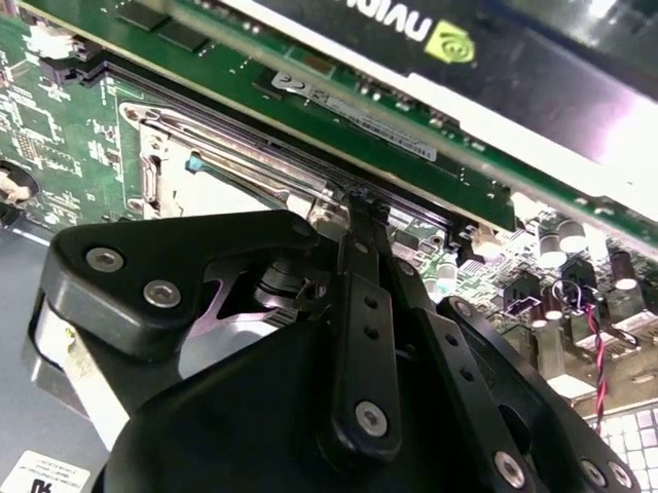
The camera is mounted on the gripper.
Q: How far does the surface at (x=561, y=57) lie from the point of view of this shot?
A: The depth is 4.0 cm.
Q: Next: depth of the surface at (x=48, y=90) minus depth of the surface at (x=166, y=43).
A: It's 5.5 cm farther away.
Q: Depth of the surface at (x=231, y=24) from the viewer?
A: The surface at (x=231, y=24) sits about 4.5 cm away.
Q: In this picture, how far from the camera is the surface at (x=44, y=60)?
A: I'd say 12.3 cm.
Q: What is the Euclidean distance between the surface at (x=231, y=24) and the surface at (x=561, y=57)?
A: Looks like 3.5 cm.
Q: What is the distance between the surface at (x=48, y=90) and the surface at (x=44, y=60), measured point to point?
A: It's about 3.9 cm.
Q: What's the length of the vector from the surface at (x=597, y=457) to the surface at (x=166, y=43)?
A: Best guess: 13.3 cm.
